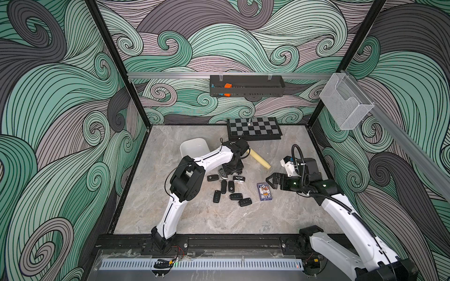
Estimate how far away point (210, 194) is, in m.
0.904
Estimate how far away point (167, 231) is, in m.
0.620
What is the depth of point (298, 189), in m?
0.648
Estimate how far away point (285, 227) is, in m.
0.801
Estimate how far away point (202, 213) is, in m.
0.844
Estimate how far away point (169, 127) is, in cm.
122.7
